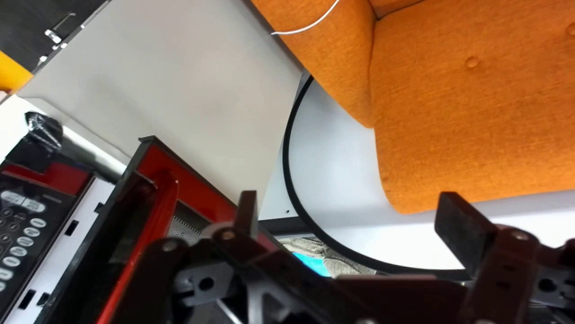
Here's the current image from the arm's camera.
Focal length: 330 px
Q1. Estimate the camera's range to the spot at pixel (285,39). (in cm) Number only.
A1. 90.0

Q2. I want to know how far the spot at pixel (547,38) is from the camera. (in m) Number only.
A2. 0.601

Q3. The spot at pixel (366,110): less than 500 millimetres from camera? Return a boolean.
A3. false

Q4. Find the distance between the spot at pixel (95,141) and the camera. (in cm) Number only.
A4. 48.8

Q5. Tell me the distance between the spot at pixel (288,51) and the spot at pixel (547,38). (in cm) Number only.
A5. 63.0

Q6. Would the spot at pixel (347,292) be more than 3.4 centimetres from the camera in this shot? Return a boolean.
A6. true

